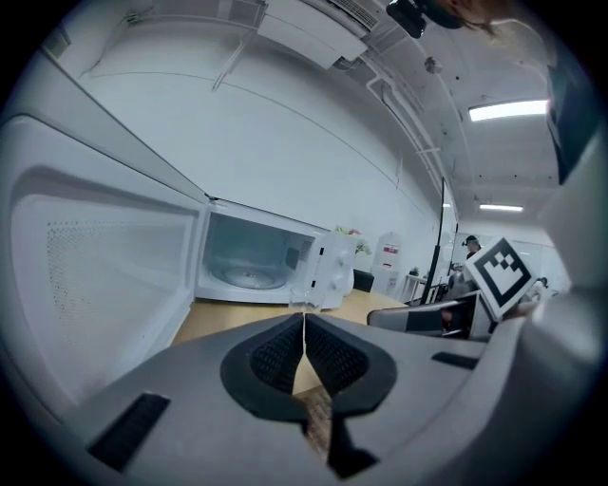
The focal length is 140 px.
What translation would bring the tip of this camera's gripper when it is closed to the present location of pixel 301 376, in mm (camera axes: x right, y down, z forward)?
(-11, 163, 72)

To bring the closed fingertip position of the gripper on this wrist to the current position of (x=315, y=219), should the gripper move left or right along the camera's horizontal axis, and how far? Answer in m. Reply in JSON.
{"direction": "right", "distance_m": 0.112}

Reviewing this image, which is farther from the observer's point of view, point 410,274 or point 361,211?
point 410,274

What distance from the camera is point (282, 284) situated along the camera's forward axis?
1.488 ft

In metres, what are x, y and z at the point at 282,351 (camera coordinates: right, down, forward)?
(-0.013, 0.068, 0.076)

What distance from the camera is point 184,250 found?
21.7cm

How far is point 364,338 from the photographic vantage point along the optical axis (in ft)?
0.22

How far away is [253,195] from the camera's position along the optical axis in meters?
1.05

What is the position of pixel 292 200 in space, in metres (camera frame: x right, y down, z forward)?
(-0.098, -0.369, 1.220)

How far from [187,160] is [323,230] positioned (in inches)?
43.63

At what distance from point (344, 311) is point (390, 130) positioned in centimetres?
296.8

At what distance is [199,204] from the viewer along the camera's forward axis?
0.706ft

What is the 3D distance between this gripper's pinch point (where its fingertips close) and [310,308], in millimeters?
200

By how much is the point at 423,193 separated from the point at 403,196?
3.978 ft

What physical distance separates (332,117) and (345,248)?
5.667 ft

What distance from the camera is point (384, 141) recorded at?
1.81m

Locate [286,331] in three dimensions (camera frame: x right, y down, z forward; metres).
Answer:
(-0.011, 0.057, 0.082)

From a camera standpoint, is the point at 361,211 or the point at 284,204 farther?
the point at 361,211

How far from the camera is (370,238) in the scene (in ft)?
5.95

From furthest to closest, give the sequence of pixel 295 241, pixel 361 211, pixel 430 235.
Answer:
pixel 430 235
pixel 361 211
pixel 295 241

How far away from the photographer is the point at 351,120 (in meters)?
1.45

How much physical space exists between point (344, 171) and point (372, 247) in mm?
1064

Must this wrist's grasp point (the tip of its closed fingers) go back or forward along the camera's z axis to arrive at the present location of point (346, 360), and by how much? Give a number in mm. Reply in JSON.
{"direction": "back", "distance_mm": 47}

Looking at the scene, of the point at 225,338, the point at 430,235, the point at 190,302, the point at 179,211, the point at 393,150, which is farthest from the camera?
the point at 430,235

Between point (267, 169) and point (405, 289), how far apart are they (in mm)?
3245

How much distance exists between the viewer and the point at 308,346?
96 mm

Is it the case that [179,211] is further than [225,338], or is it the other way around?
[179,211]
